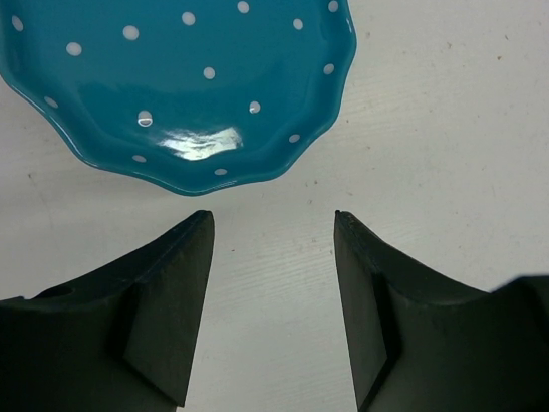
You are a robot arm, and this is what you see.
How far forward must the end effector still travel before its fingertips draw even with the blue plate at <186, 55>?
About 11 cm
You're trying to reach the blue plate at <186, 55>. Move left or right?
Left
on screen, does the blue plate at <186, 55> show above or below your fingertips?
Above
